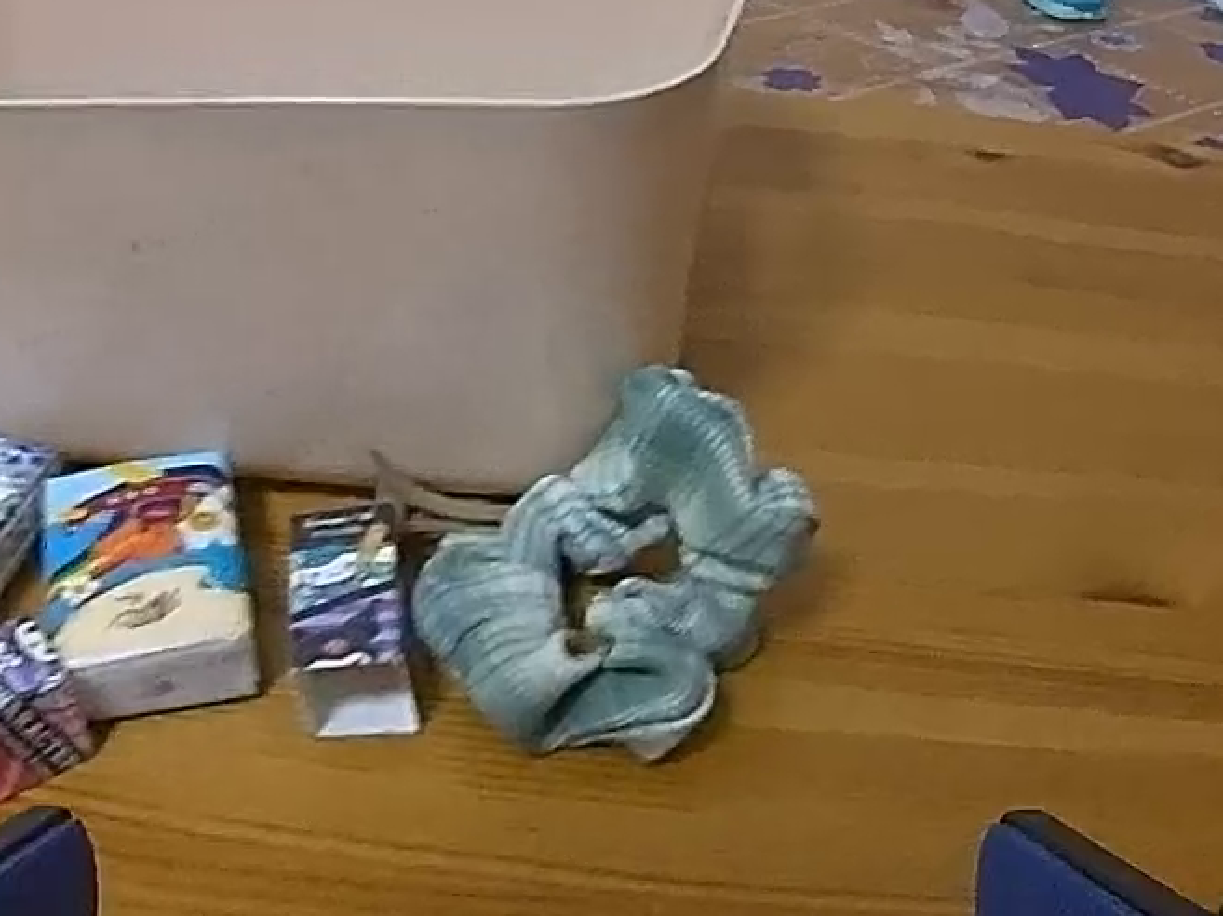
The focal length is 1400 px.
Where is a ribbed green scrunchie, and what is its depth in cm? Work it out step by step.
Location: (672, 466)
Edge pixels: (482, 710), (759, 466)
Span in the image = sqrt((759 - 482)**2 + (710 - 466)**2) = 369 px
True span ~ 7.7 cm
Depth = focal length * true span / span in the image = 1400 * 7.7 / 369 = 29.2 cm
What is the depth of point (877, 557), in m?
0.346
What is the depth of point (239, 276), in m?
0.302
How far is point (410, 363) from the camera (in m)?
0.318
